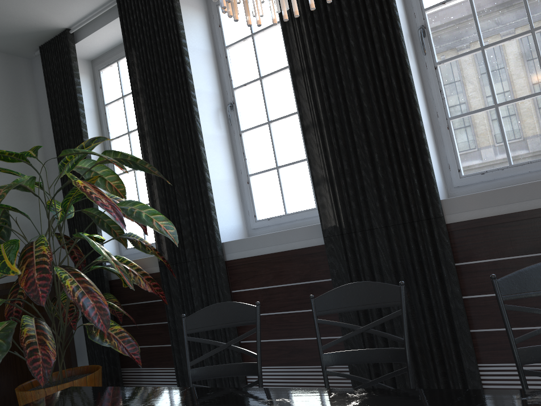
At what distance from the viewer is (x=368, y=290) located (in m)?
1.89

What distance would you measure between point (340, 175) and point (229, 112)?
128 centimetres

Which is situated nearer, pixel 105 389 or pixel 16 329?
pixel 105 389

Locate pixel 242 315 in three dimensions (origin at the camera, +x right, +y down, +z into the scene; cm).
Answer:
(-11, 45, 204)

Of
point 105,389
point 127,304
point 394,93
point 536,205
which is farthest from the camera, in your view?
point 127,304

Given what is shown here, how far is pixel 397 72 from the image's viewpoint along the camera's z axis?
9.05 ft

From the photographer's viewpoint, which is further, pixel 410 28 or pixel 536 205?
pixel 410 28

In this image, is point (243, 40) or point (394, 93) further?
point (243, 40)

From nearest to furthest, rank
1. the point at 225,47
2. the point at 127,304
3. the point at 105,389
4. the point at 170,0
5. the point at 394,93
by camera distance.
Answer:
the point at 105,389, the point at 394,93, the point at 170,0, the point at 225,47, the point at 127,304

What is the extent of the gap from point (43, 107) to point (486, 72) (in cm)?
392

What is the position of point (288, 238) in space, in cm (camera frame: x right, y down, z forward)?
(12, 23, 326)

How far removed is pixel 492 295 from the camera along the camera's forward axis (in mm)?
2568

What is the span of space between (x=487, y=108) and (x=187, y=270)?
226cm

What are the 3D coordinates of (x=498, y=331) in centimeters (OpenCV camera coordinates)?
(115, 65, 256)

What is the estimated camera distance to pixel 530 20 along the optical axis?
106 inches

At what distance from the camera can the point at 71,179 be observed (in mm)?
2887

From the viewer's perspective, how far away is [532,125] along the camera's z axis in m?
2.73

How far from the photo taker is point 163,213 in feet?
12.5

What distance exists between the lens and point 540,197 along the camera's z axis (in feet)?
7.92

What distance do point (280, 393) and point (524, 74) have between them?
2.21 m

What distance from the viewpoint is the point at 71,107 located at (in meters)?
4.41

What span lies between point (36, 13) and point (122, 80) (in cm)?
90

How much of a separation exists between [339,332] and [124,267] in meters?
1.52
